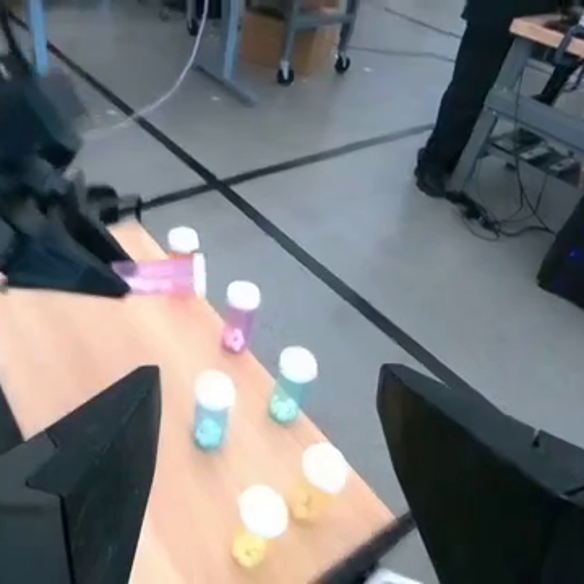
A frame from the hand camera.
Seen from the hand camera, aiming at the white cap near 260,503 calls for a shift down.
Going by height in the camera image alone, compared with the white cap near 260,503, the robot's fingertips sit higher.
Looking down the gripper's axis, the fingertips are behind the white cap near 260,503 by 14.5 cm.
